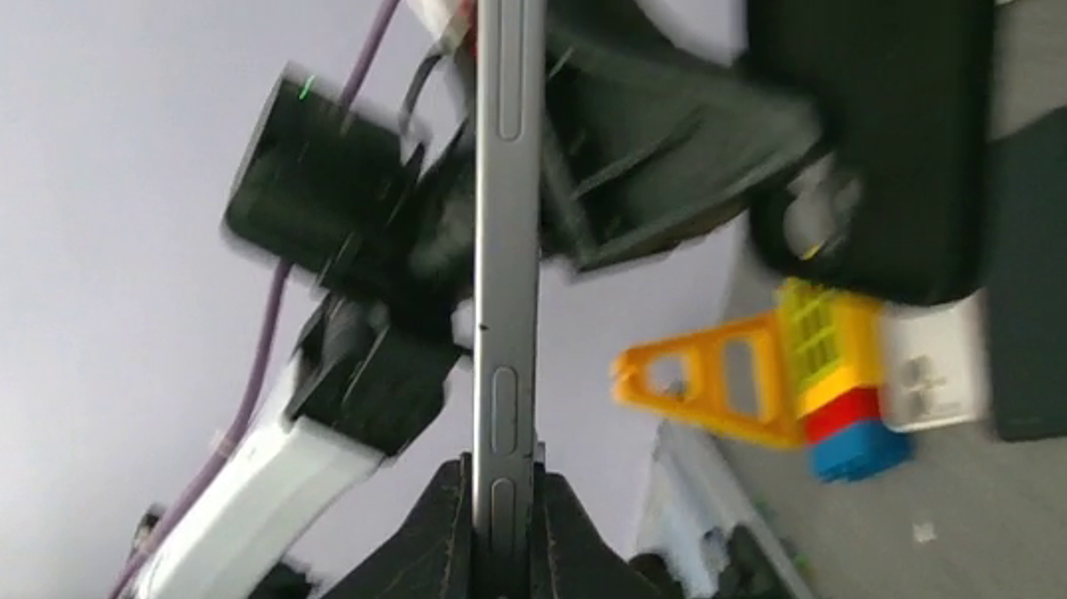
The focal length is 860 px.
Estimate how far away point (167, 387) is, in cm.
79.5
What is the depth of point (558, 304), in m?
0.828
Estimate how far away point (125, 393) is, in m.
0.791
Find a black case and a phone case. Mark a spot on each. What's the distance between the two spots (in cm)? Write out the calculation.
Black case: at (1046, 286), depth ≈ 38.1 cm
Phone case: at (935, 395), depth ≈ 45.9 cm
Difference in the image plane ≈ 5.1 cm
Depth difference = 45.9 − 38.1 = 7.8 cm
Straight-line distance = √(difference in the image plane² + depth difference²) = √(5.1² + 7.8²) = 9.3 cm
